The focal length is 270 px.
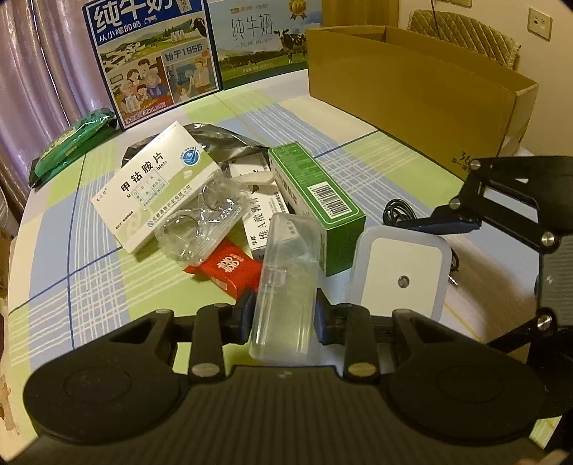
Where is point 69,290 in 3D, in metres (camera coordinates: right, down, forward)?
(-0.226, 0.064, 0.208)

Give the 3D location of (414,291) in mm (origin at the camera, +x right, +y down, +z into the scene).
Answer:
(79, 38, 146)

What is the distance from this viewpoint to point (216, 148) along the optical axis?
10.46 inches

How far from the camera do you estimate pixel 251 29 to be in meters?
0.434

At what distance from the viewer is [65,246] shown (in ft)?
0.810

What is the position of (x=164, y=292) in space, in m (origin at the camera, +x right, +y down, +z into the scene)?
(-0.102, 0.053, 0.206)

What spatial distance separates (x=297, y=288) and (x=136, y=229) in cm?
16.9

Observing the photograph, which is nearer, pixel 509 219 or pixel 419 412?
pixel 419 412

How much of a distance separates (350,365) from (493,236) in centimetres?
24.5

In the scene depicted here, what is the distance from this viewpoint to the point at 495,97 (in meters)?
0.175

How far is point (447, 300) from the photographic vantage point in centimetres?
17.7

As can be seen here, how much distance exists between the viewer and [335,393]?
53mm

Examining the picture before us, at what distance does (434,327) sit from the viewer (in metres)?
0.077

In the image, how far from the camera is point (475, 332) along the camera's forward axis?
15.5cm

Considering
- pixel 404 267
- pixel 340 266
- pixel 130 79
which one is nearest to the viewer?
pixel 404 267

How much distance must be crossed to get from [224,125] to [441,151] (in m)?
0.314

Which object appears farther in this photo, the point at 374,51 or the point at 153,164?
the point at 374,51

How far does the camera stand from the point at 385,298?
0.149m

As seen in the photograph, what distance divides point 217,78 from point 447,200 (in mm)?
478

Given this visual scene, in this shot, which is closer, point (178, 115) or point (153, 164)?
point (153, 164)

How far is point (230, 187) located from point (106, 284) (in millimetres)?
155

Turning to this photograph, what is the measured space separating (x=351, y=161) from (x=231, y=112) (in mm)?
235

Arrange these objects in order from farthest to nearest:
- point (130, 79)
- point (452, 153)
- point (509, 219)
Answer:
point (130, 79)
point (452, 153)
point (509, 219)
